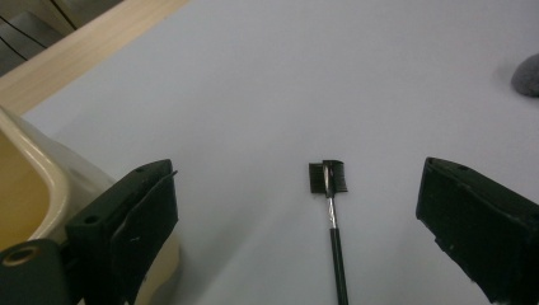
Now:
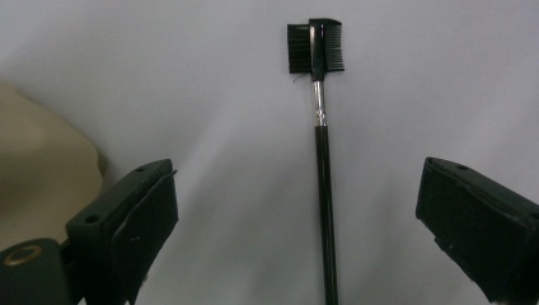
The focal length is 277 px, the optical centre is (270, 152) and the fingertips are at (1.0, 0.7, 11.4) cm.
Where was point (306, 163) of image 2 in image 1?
[323, 254]
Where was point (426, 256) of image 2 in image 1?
out of view
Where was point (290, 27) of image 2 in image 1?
[310, 165]
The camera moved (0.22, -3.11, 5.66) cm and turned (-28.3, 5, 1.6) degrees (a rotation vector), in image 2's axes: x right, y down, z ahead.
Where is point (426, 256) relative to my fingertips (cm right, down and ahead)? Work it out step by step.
In image 1: out of view, so can't triangulate
Depth by eye ≈ 13.2 cm
Right of the camera = (x − centre x) × depth ÷ focal length = (426 − 270) × 13.2 ÷ 277 = 7.4 cm
Down from the camera = (y − centre y) × depth ÷ focal length = (256 − 152) × 13.2 ÷ 277 = 5.0 cm
From the fingertips = (right, down, depth) − fingertips = (7.4, 5.0, 13.2) − (1.0, 0.7, 11.4) = (6.4, 4.3, 1.8) cm
Between the fingers? no
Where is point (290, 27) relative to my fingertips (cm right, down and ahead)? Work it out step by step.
In image 1: (310, 165)
Lens distortion: small
With the camera's turn undone = (310, 165) rotated by (28.3, -5, -1.6) degrees = (286, 19)
Parallax in y = 19 − 27 = -8 px, too small to triangulate
Depth by eye ≈ 12.8 cm
Right of the camera = (x − centre x) × depth ÷ focal length = (290 − 270) × 12.8 ÷ 277 = 0.9 cm
Down from the camera = (y − centre y) × depth ÷ focal length = (27 − 152) × 12.8 ÷ 277 = -5.8 cm
From the fingertips = (right, down, depth) − fingertips = (0.9, -5.8, 12.8) − (1.0, 0.7, 11.4) = (-0.1, -6.5, 1.4) cm
Between the fingers? no
